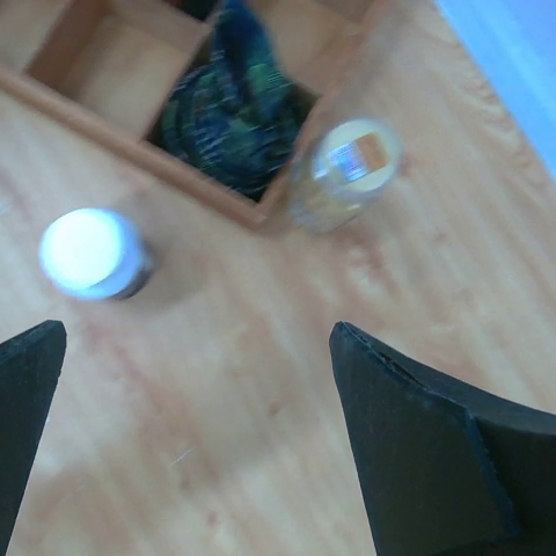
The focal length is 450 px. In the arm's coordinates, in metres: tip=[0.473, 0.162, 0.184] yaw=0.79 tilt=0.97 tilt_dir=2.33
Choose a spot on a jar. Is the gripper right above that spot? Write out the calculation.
Jar: pixel (341, 174)
Going straight down, the gripper lands at: (195, 328)
Offset right in the picture ~ 0.072 m
Offset up in the picture ~ 0.079 m
Picture right, in the arm's axes = (cos(yaw), sin(yaw)) = (cos(0.79), sin(0.79)) = (0.704, 0.710)
Picture up, in the arm's axes = (-sin(yaw), cos(yaw)) = (-0.710, 0.704)
Move = offset right * picture right + offset up * picture up = 0.072 * (0.704, 0.710) + 0.079 * (-0.710, 0.704) = (-0.005, 0.107) m
Goal = tip + move = (0.473, 0.162) + (-0.005, 0.107) = (0.468, 0.269) m
Length of the move = sqrt((-0.005)**2 + 0.107**2) = 0.107 m
Lined up (within 0.02 m)? 0.107 >= 0.02, so no
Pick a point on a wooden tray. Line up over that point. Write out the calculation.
Wooden tray: pixel (99, 64)
Going straight down, the gripper lands at: (195, 328)
Offset right in the picture ~ -0.071 m
Offset up in the picture ~ 0.187 m
Picture right, in the arm's axes = (cos(yaw), sin(yaw)) = (cos(0.79), sin(0.79)) = (0.704, 0.710)
Picture up, in the arm's axes = (-sin(yaw), cos(yaw)) = (-0.710, 0.704)
Move = offset right * picture right + offset up * picture up = -0.071 * (0.704, 0.710) + 0.187 * (-0.710, 0.704) = (-0.183, 0.081) m
Goal = tip + move = (0.473, 0.162) + (-0.183, 0.081) = (0.290, 0.243) m
Length of the move = sqrt((-0.183)**2 + 0.081**2) = 0.200 m
Lined up already (within 0.02 m)? 0.200 >= 0.02, so no
